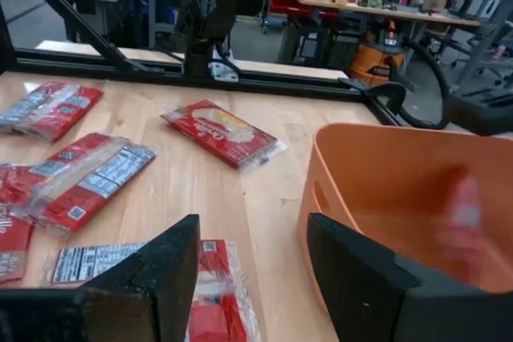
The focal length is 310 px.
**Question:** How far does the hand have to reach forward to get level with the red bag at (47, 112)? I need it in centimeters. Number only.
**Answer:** 36

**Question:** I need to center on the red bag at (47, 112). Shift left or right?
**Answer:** left

